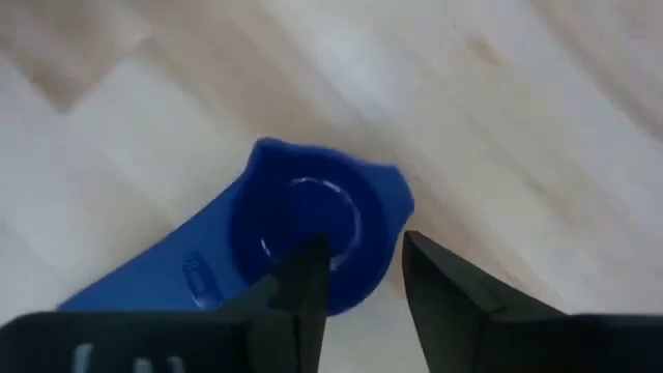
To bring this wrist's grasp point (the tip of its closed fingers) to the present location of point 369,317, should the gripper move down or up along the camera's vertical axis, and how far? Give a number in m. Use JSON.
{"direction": "down", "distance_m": 0.031}

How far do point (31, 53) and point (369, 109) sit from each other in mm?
126

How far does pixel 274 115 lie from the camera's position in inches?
4.95

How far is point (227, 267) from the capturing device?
0.348 ft

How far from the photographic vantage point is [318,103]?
0.126 m

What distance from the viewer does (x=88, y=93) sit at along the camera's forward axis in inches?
4.87

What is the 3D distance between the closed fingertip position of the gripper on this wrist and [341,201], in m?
0.017

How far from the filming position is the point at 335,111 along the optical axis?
0.126 meters

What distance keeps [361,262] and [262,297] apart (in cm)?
5.1

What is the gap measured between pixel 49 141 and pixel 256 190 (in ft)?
0.276

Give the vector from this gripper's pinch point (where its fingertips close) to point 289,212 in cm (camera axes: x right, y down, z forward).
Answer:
(-2.6, -1.0, 0.6)

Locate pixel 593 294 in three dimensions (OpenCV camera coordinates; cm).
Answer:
(10.1, 4.2, 13.1)

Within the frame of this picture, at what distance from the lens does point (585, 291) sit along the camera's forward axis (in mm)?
131

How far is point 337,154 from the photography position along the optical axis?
0.108 metres

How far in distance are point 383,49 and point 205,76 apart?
2.64 inches

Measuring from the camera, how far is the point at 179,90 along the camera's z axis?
125 millimetres

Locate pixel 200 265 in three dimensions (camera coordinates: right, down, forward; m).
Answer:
(-0.043, 0.024, 0.106)

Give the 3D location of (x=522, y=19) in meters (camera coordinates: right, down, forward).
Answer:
(0.070, -0.064, 0.126)

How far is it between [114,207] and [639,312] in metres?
0.207

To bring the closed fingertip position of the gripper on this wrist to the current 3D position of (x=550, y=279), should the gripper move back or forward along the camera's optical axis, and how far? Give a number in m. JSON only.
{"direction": "forward", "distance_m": 0.021}

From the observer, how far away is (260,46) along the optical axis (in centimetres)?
12.4

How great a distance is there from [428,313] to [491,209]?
0.056 m
